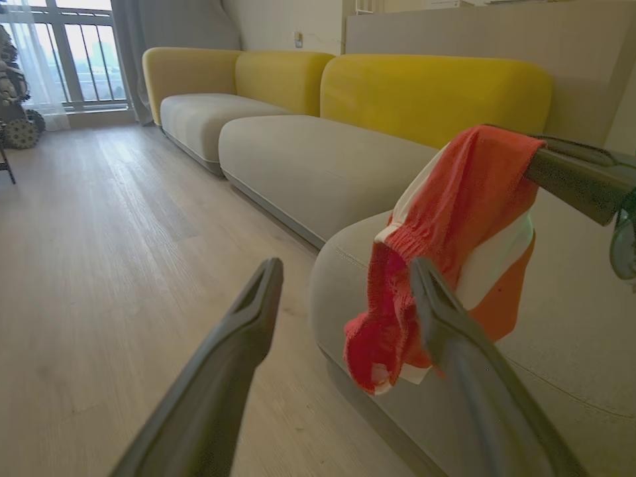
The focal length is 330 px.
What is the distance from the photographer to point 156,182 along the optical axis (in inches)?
73.57

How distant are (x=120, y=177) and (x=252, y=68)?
1212 mm

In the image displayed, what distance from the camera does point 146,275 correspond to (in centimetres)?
110.2

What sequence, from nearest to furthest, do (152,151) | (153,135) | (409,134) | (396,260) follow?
1. (396,260)
2. (409,134)
3. (152,151)
4. (153,135)

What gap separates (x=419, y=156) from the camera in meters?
1.06

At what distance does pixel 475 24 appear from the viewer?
1298mm

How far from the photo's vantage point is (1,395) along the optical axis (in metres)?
0.72

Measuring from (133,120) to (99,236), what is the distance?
250.0 centimetres

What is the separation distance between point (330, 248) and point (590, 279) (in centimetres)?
41.8

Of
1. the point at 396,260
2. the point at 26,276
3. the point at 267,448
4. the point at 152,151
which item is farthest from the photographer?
the point at 152,151

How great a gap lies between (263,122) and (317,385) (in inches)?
48.39

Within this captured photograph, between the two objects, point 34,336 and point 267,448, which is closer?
point 267,448

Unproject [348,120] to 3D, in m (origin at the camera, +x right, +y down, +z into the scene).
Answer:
(0.157, -0.628, 1.686)

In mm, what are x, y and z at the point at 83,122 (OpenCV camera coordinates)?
(-2157, -1069, 3126)

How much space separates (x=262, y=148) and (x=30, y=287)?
2.834 feet

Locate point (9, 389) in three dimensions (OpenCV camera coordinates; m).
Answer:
(-0.659, 0.323, 0.738)

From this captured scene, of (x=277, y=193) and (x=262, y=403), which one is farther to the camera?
(x=277, y=193)

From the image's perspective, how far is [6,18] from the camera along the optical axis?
2.51 metres

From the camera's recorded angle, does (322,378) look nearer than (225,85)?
Yes

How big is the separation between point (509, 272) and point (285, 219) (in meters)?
1.14

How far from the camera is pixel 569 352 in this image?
1.119 ft

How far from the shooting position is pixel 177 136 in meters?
2.27

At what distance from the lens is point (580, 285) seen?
420mm
